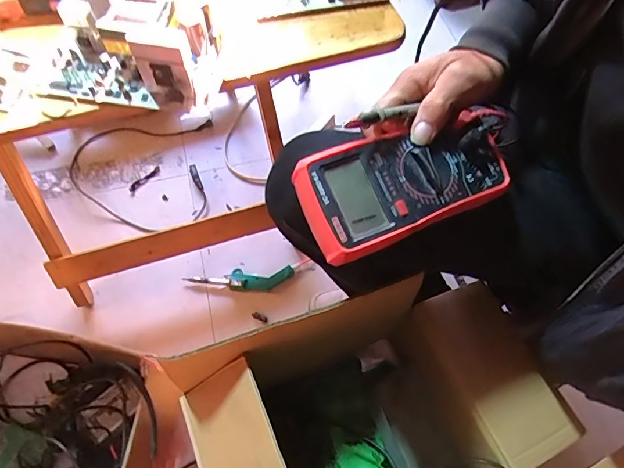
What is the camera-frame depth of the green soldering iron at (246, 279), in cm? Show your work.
Edge pixels: (182, 279), (311, 261)
Actual span across the line of sight ≈ 26.9 cm
Span in pixels = √((311 − 182)² + (279 − 261)²) = 130 px
Focal length ≈ 430 px
Distance from the camera = focal length × actual span / span in pixels = 430 × 26.9 / 130 = 89.0 cm
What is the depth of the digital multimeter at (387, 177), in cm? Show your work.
Edge pixels: (302, 211), (507, 119)
Actual span across the line of sight ≈ 19.2 cm
Span in pixels = √((507 − 302)² + (211 − 119)²) = 225 px
Distance from the camera = focal length × actual span / span in pixels = 430 × 19.2 / 225 = 36.7 cm
